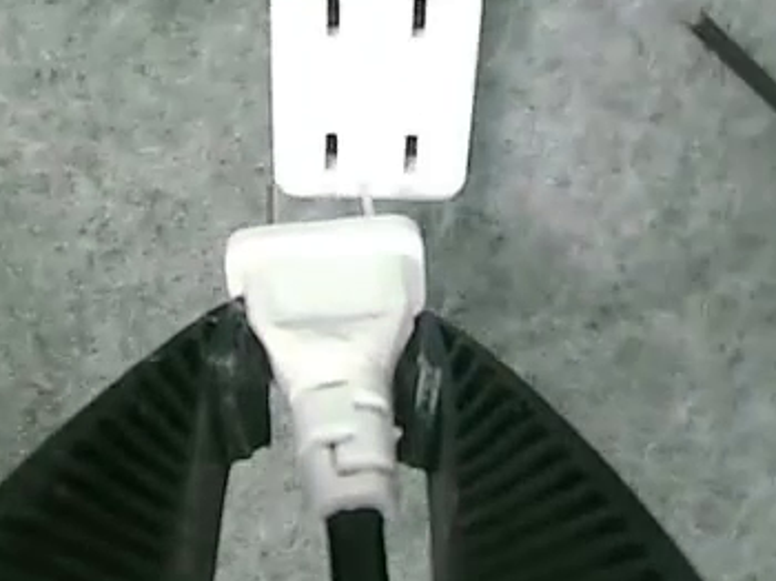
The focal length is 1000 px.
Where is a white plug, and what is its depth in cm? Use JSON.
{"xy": [327, 280], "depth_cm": 12.4}
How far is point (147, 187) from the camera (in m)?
0.17
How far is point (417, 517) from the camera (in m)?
0.20
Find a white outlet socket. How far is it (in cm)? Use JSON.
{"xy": [375, 96], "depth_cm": 14.4}
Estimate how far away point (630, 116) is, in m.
0.17
